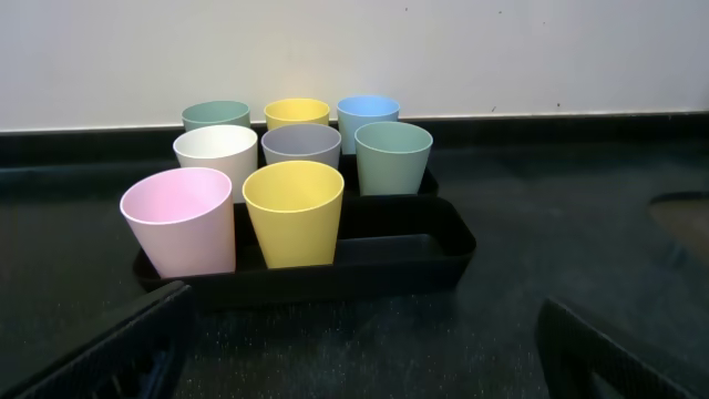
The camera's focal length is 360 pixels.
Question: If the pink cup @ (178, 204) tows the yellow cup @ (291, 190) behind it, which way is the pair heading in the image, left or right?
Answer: Left

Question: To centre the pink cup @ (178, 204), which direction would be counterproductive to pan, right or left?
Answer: Right

